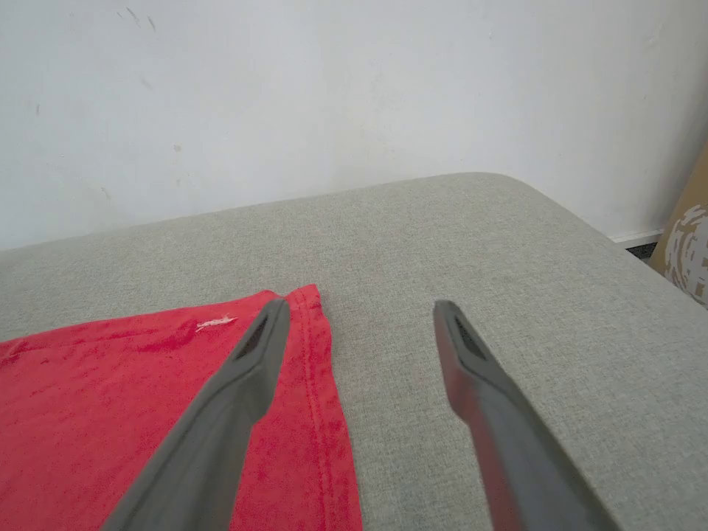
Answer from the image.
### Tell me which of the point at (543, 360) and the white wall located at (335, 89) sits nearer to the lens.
The point at (543, 360).

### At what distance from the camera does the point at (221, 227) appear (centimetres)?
About 38.9 cm.

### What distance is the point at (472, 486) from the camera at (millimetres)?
About 172 mm.

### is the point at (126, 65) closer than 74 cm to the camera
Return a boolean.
True

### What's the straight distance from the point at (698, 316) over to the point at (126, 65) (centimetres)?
About 62.7 cm.

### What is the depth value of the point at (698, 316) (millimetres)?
About 240 mm.

